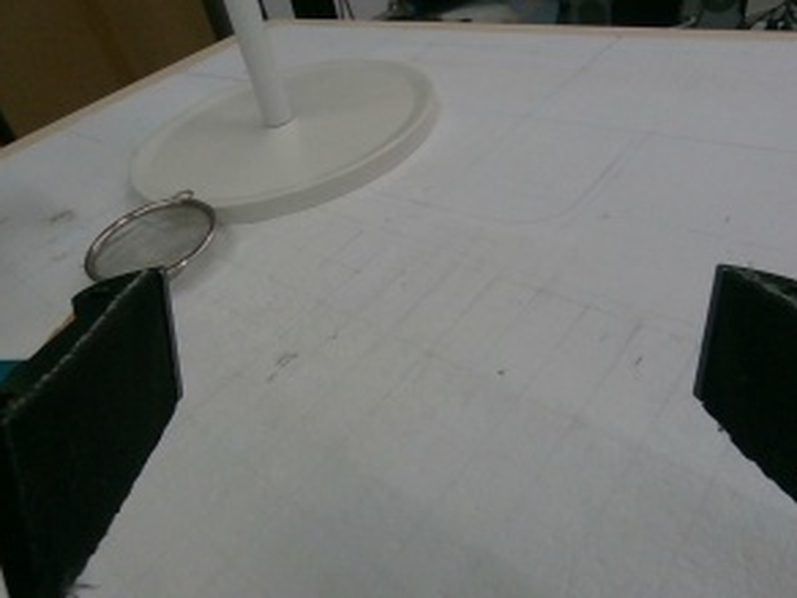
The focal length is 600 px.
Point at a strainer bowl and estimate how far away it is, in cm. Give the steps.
Location: (154, 238)
Edges: (84, 268), (214, 218)
Span in the image = √((214 − 84)² + (268 − 218)²) = 139 px
Actual span ≈ 7.1 cm
Depth = focal length × actual span / span in the image = 600 × 7.1 / 139 = 30.6 cm
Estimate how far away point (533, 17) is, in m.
2.42
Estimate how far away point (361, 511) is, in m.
0.17
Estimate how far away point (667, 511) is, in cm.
15.6
